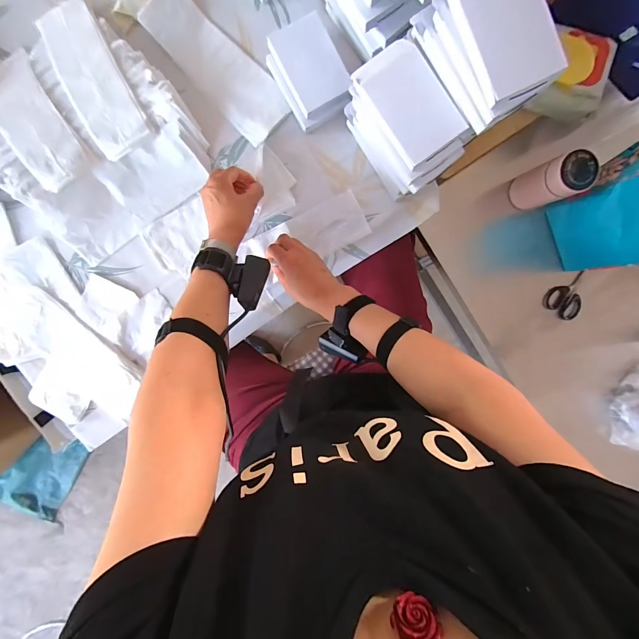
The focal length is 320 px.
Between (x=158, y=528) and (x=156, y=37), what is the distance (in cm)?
66.0

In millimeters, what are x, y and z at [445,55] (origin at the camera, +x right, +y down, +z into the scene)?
(155, -327, 401)

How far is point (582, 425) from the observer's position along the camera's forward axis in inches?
26.56

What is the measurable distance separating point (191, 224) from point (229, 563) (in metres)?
0.49

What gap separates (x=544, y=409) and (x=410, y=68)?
2.240 feet

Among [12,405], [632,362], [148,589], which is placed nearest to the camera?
[148,589]

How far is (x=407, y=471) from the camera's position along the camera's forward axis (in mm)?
250

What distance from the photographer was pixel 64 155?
0.46 metres

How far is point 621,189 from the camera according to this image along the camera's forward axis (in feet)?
1.56

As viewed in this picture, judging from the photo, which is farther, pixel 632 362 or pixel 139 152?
pixel 632 362

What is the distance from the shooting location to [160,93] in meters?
0.47

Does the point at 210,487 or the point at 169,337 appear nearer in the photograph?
the point at 210,487

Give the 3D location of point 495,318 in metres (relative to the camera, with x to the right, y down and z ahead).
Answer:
(0.391, -0.003, 0.720)

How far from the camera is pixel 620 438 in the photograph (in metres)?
0.65

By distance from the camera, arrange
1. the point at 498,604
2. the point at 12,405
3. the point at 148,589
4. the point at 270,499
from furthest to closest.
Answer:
the point at 12,405, the point at 270,499, the point at 148,589, the point at 498,604

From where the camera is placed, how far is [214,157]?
21.26 inches

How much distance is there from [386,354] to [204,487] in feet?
0.81

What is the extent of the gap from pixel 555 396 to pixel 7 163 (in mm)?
1037

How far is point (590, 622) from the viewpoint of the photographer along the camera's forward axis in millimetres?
158

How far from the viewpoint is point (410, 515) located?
0.705 feet

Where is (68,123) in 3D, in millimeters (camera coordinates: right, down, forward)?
(-362, -283, 466)

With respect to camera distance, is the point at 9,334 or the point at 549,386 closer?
the point at 9,334

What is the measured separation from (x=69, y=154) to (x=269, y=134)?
0.959 ft
